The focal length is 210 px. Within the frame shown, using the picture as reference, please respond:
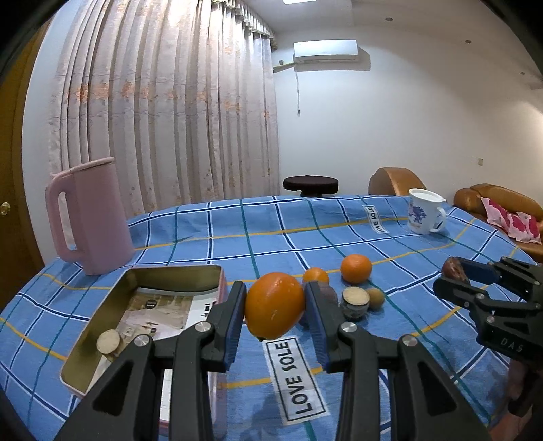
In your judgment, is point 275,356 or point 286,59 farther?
point 286,59

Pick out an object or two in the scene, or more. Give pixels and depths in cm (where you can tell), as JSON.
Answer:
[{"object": "open pink tin", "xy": [149, 278], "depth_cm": 25.2}, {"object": "dark stool", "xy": [310, 185], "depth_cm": 210.5}, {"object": "pink jug", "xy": [90, 217]}]

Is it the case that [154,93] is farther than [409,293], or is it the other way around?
[154,93]

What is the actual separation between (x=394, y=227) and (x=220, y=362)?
521 mm

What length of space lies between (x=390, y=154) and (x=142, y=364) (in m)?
2.800

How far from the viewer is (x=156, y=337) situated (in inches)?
7.46

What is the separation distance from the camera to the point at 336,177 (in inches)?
100.58

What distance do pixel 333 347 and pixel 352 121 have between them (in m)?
2.728

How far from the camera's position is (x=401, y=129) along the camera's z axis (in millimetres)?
1982

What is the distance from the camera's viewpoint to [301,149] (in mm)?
2534

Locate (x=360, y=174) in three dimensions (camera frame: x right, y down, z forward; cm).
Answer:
(111.5, -75.3, 242.2)

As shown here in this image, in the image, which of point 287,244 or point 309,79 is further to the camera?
point 309,79

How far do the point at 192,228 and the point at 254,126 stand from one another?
75.93 inches

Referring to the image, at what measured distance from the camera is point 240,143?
5.981 feet

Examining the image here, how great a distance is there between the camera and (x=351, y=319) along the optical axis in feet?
0.698

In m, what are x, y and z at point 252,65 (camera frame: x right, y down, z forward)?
(-0.225, -1.822, 1.712)

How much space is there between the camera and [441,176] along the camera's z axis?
2003 mm

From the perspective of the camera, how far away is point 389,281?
0.274 meters
